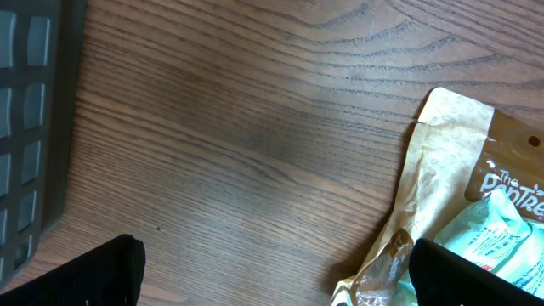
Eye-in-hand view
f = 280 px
Operator: Does dragging the beige-and-brown snack bag @ <474, 153> rightward take it away from the middle of the image?
Robot: yes
Operator: Is it true that the part of the beige-and-brown snack bag @ <474, 153> is anywhere but the left half of the image?
Robot: yes
